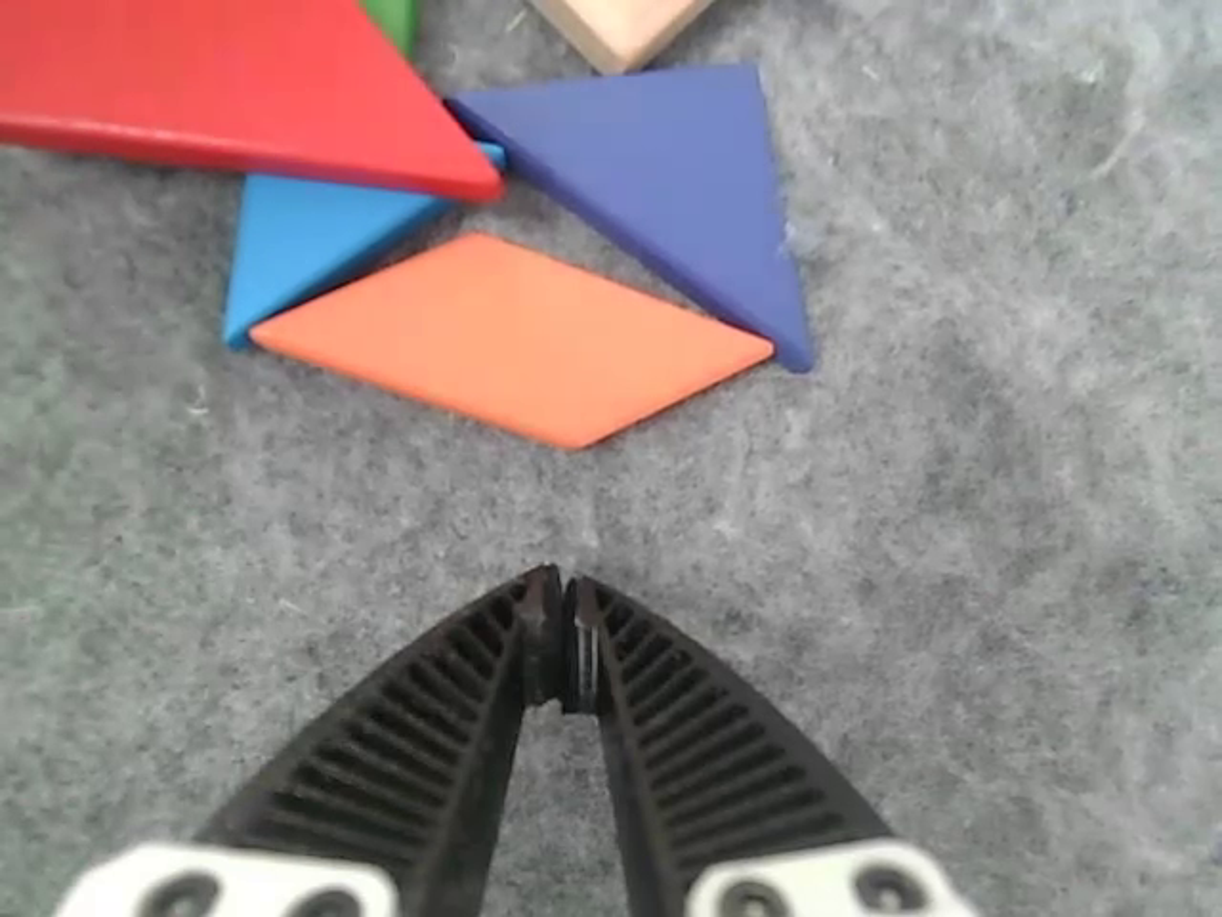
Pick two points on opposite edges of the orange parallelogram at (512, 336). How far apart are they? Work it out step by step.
Actual size: about 2.7 cm
Edge pixels: (485, 420), (541, 252)
Size in pixels = sqrt((541 - 485)^2 + (420 - 252)^2) = 177 px
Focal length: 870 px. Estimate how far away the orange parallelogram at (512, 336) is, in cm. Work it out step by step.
Depth = focal length * actual size / size in pixels = 870 * 2.7 / 177 = 13.3 cm
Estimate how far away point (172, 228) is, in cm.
12.9
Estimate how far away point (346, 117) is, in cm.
12.0
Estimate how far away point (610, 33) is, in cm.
13.4
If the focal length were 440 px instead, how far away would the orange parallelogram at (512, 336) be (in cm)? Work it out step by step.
Depth = focal length * actual size / size in pixels = 440 * 2.7 / 177 = 6.7 cm
